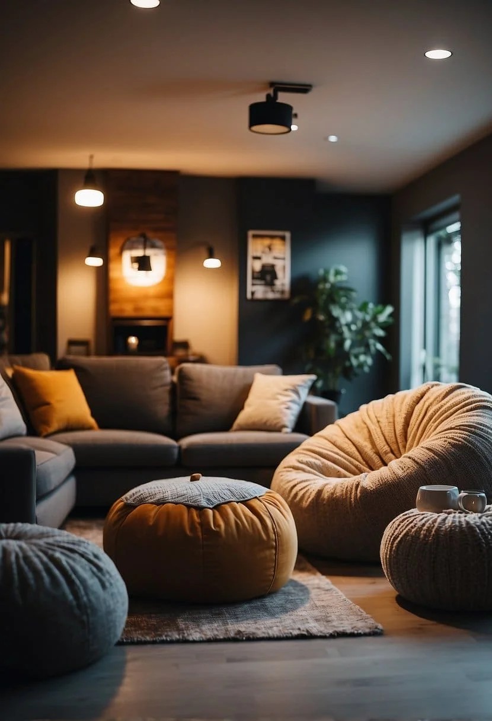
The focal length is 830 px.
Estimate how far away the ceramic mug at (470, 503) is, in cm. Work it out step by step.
Endpoints: (458, 502), (486, 502)
True size ≈ 11.0 cm
Size in pixels = 486 - 458 = 28 px
Distance = focal length · true size / size in pixels = 830 · 11.0 / 28 = 326.1 cm
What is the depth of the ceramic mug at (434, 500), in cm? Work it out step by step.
Endpoints: (416, 498), (459, 498)
True size ≈ 16.6 cm
Size in pixels = 459 - 416 = 43 px
Distance = focal length · true size / size in pixels = 830 · 16.6 / 43 = 320.4 cm
